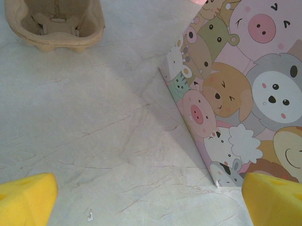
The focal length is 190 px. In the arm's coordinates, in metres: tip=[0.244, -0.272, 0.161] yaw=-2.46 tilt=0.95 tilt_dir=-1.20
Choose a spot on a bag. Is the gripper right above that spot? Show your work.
Bag: pixel (245, 94)
Where the gripper would land: (100, 192)
Error right in the image ≈ 0.113 m
Error up in the image ≈ 0.086 m
Image right, in the arm's axes = (cos(yaw), sin(yaw)) = (cos(-2.46), sin(-2.46)) = (-0.777, -0.630)
Image up, in the arm's axes = (-sin(yaw), cos(yaw)) = (0.630, -0.777)
Move = error right × image right + error up × image up = 0.113 × (-0.777, -0.630) + 0.086 × (0.630, -0.777) = (-0.034, -0.138) m
New position = tip + move = (0.244, -0.272) + (-0.034, -0.138) = (0.210, -0.410) m
Distance to move = √((-0.034)² + (-0.138)²) = 0.142 m
Lined up (within 0.02 m)? 0.142 ≥ 0.02, so no
